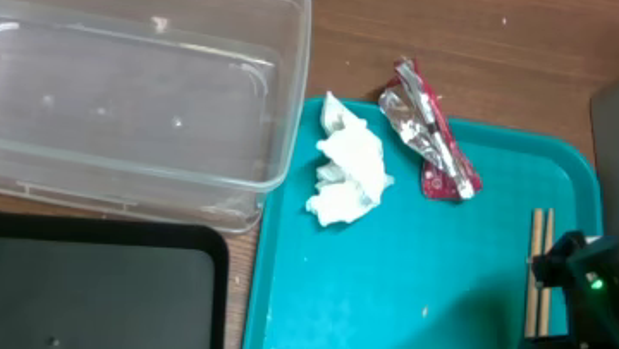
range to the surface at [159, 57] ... 52.8 cm
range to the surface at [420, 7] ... 61.3 cm
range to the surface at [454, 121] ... 54.2 cm
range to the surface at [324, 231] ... 48.9 cm
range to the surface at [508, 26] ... 62.3 cm
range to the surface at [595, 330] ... 35.0 cm
